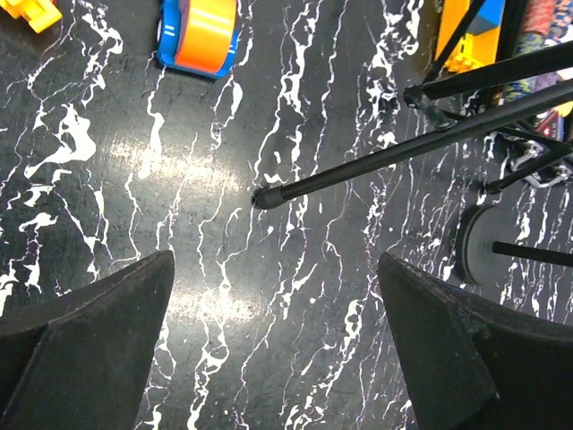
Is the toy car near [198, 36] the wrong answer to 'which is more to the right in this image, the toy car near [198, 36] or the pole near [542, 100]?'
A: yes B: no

A

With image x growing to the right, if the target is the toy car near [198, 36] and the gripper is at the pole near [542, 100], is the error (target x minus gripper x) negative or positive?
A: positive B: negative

B

